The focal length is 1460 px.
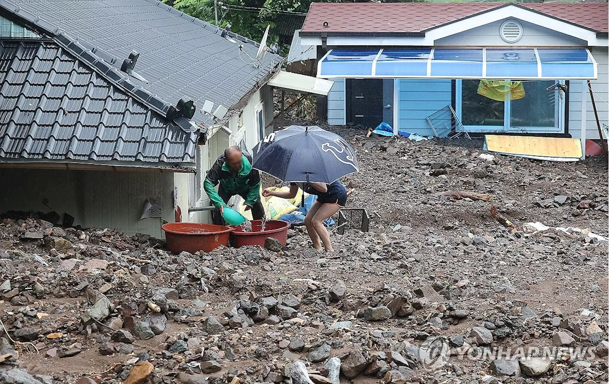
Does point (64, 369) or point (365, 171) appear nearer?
point (64, 369)

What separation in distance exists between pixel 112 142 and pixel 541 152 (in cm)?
2251

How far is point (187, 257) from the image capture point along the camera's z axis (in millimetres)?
16203

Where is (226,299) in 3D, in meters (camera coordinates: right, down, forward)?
(-0.69, 0.95, 12.93)

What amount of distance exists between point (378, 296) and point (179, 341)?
3.31 m

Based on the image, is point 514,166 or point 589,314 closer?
point 589,314

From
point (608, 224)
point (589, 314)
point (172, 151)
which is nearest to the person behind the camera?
point (589, 314)

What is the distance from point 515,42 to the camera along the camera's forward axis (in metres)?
40.3

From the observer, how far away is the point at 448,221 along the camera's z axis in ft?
87.7

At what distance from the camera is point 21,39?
1933cm

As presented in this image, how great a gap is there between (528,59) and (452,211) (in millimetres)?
12058

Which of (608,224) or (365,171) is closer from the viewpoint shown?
(608,224)

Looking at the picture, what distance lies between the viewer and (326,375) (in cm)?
954

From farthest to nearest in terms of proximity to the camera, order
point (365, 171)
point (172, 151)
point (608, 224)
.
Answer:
point (365, 171) → point (608, 224) → point (172, 151)

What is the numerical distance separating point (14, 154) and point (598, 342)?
27.0 ft

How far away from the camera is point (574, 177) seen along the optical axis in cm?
3434

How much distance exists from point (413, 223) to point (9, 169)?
10.1 meters

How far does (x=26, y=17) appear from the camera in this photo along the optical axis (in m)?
19.2

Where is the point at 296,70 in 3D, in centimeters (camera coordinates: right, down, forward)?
(-27, -392, 4725)

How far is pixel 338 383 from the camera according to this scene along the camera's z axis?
947 centimetres

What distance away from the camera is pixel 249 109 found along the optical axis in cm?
3073

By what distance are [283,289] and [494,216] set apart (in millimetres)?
14025

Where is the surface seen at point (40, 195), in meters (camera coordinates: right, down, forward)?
(-3.38, 0.05, 18.75)
